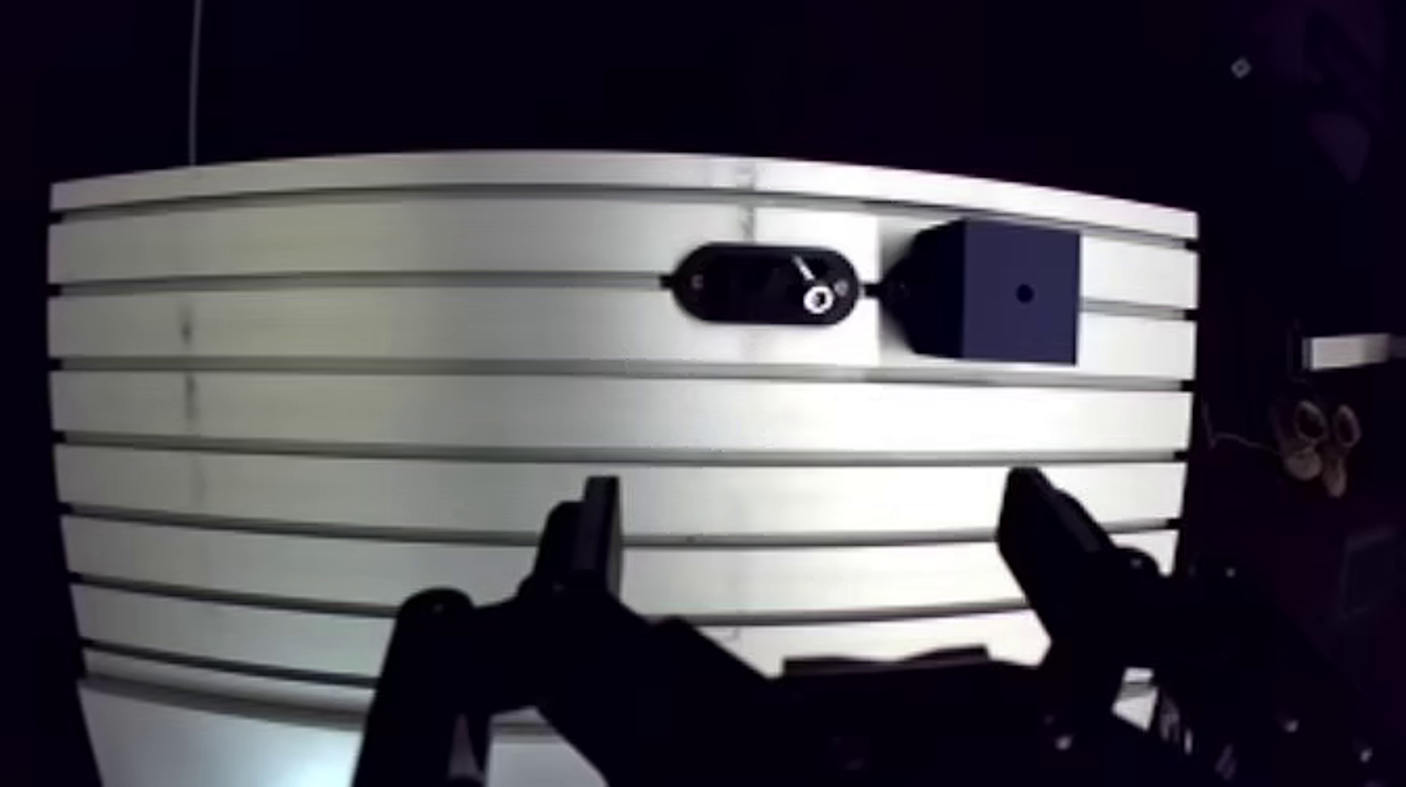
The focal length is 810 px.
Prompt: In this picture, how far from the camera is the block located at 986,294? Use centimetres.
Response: 39.7 cm

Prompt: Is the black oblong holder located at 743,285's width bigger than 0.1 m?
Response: no

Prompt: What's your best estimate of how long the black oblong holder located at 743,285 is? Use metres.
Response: 0.117 m

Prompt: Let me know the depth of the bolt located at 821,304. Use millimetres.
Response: 449 mm

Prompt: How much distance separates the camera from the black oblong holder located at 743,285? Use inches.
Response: 17.5 in

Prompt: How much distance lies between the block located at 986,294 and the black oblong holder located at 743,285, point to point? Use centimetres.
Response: 13.4 cm

